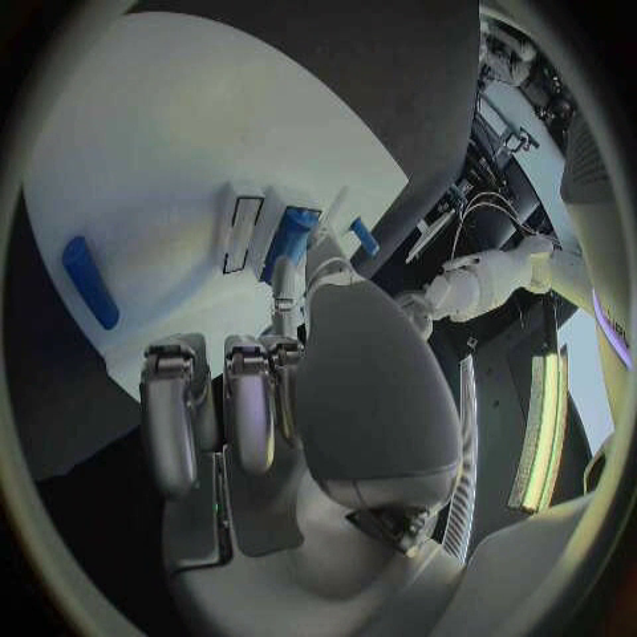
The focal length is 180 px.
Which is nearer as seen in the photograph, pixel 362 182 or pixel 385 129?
pixel 385 129

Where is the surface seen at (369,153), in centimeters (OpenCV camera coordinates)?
(5.7, -13.5, 14.8)

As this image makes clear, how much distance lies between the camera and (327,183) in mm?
149

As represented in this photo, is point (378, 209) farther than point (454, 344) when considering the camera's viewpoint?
No

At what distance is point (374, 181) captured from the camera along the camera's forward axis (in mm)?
194

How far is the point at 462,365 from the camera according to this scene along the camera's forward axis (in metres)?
2.09

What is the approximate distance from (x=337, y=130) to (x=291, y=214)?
2.66 inches

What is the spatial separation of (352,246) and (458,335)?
2783mm

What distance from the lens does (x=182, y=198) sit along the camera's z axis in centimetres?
7.6

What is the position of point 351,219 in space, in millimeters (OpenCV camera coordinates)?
(49, -105, 223)

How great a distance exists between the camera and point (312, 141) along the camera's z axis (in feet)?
0.34

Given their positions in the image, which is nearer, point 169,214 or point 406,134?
point 169,214

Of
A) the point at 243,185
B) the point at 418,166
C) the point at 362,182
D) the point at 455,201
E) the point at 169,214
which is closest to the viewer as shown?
the point at 169,214

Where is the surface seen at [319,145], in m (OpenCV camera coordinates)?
(0.004, -0.104, 0.111)

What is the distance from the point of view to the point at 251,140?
0.261 feet

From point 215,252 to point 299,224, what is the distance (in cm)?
6.7

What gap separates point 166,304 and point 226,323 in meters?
0.09

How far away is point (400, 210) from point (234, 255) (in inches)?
14.20

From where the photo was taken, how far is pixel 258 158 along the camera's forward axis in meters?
0.09

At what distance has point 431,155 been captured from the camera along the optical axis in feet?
0.75

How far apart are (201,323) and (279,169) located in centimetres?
14.5

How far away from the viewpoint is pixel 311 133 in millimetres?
99

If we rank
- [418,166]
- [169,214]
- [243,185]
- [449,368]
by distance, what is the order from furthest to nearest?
[449,368] → [418,166] → [243,185] → [169,214]
